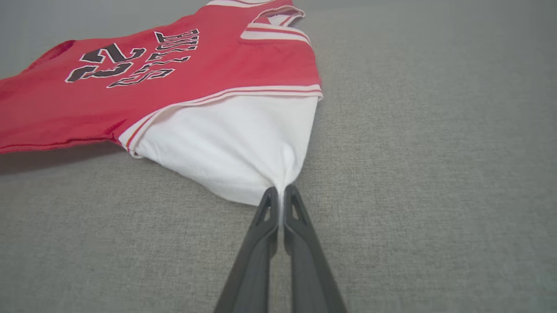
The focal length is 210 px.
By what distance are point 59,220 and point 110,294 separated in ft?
0.256

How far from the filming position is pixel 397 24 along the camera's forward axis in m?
0.224

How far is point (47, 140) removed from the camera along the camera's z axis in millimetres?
169

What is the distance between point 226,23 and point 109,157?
0.198 m

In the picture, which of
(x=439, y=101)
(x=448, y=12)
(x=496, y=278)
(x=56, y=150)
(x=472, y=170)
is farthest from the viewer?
(x=448, y=12)

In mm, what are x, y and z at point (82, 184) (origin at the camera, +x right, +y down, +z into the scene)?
(-153, 9, 163)

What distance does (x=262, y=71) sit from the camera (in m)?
0.189

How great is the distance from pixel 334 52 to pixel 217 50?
119 millimetres

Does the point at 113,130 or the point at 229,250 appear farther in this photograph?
the point at 113,130

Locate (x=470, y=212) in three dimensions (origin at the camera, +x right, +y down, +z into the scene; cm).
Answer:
(10.5, 2.2, 11.4)

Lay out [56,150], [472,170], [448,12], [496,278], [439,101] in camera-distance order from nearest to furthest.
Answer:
[496,278] → [472,170] → [439,101] → [56,150] → [448,12]

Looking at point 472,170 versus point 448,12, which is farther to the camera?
point 448,12

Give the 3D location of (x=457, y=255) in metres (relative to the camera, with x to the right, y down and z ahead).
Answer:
(0.091, 0.041, 0.105)

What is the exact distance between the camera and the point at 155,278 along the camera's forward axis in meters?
0.122

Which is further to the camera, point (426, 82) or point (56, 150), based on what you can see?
point (56, 150)

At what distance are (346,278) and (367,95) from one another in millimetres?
137

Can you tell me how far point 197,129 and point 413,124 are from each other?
150mm

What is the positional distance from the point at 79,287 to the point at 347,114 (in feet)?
0.700

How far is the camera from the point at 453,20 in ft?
0.703

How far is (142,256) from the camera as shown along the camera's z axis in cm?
12.9

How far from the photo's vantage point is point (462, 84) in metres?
0.163

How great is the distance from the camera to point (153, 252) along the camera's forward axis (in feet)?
0.422

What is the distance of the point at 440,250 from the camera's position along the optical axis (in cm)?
10.8
